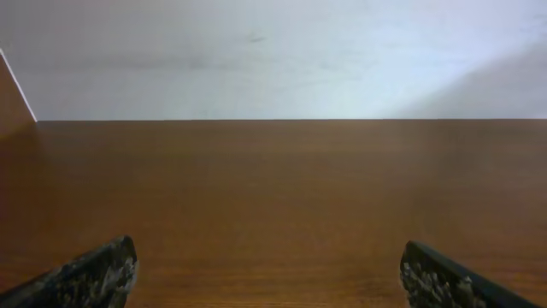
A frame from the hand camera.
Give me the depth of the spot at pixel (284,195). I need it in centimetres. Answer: Approx. 39.6 cm.
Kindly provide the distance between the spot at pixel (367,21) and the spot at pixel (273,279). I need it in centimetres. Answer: Approx. 48.8 cm.
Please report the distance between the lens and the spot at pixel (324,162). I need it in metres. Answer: Approx. 0.470 m.
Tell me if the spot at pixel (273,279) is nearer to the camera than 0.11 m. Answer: Nope.
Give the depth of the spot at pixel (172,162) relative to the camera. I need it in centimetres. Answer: Approx. 48.0 cm.
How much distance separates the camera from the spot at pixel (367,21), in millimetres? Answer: Approx. 528 mm.
